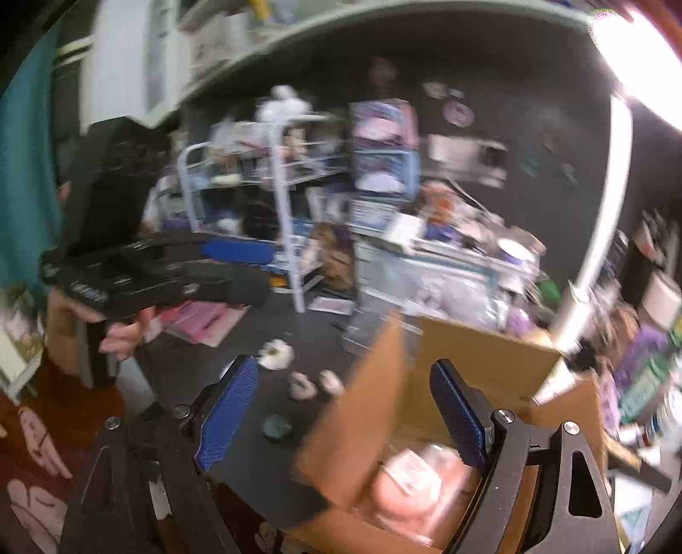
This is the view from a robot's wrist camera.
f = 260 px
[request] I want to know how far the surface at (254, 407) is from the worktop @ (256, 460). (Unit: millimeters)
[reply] Around 85mm
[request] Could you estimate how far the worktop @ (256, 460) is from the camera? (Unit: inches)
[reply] Around 10.3in
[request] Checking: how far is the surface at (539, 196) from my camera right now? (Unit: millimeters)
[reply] Around 385mm
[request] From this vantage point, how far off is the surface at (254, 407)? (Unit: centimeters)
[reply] Around 33.2cm
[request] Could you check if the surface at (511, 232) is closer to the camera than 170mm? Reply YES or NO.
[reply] NO
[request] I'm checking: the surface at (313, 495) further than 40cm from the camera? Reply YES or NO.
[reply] NO
